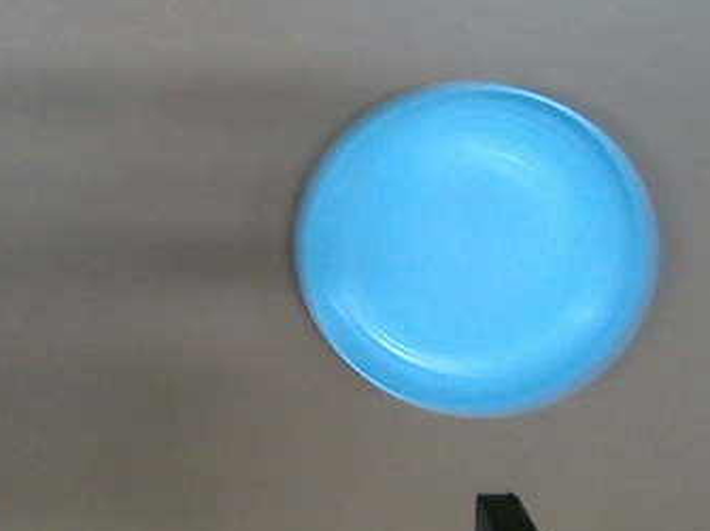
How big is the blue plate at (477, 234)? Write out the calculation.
Physical size ≈ 20.3 cm
Edges: (296, 250), (655, 250)
Size in the image = 655 - 296 = 359 px
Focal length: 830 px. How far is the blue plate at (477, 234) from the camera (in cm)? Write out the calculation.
Distance from the camera = focal length · physical size / size in the image = 830 · 20.3 / 359 = 46.9 cm
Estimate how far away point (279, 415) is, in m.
0.540
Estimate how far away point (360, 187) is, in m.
0.487
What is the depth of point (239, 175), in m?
0.504
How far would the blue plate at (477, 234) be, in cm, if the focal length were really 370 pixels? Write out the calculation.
Distance from the camera = focal length · physical size / size in the image = 370 · 20.3 / 359 = 20.9 cm
